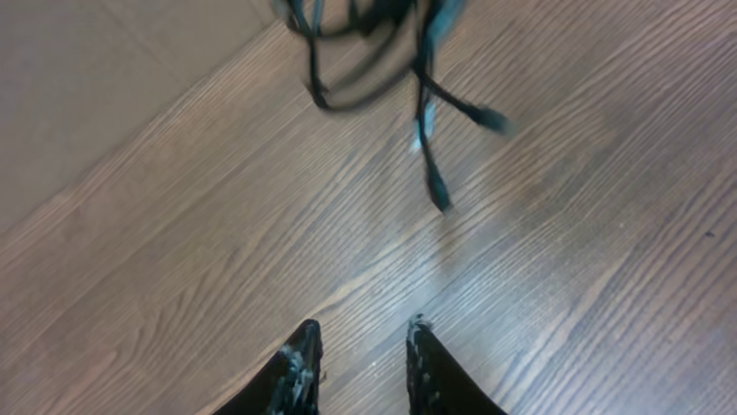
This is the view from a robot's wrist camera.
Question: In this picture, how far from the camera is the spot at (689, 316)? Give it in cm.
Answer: 34.1 cm.

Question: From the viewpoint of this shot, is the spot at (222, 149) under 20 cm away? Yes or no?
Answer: No.

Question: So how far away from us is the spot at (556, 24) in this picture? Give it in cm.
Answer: 46.3 cm.

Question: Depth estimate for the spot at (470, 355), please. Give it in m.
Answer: 0.365 m.

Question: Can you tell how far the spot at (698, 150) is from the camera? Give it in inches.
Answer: 15.1 in.

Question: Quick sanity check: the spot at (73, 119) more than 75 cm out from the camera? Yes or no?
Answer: No.

